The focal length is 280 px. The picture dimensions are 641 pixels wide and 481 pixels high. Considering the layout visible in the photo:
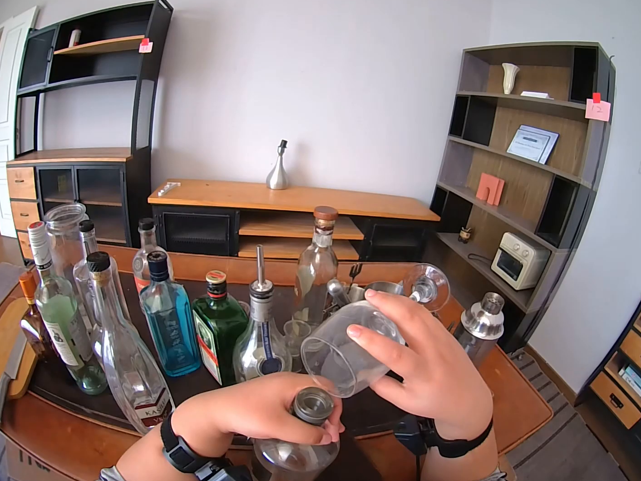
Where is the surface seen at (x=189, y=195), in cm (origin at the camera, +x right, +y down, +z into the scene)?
(-71.4, -23.5, 138.3)

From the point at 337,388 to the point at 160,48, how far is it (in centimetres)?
193.1

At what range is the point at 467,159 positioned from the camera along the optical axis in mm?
2058

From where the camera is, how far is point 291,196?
5.678 feet

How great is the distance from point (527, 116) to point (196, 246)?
2323 millimetres

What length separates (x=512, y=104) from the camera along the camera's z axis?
1.46 metres

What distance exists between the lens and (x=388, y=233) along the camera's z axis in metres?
1.75

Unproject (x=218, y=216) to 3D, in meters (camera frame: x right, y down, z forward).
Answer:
(-0.550, -0.121, 1.425)

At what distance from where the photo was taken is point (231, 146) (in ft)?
5.47

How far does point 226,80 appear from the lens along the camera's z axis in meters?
1.49

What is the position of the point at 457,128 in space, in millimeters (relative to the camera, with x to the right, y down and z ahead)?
(1052, -854, 1845)

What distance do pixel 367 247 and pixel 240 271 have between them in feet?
3.74

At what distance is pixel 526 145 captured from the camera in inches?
56.00

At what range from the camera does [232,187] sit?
164.3 cm

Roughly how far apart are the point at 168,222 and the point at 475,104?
88.36 inches

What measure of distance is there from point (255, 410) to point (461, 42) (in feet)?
7.80

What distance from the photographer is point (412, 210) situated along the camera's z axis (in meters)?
1.84

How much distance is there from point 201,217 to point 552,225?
2.30 meters
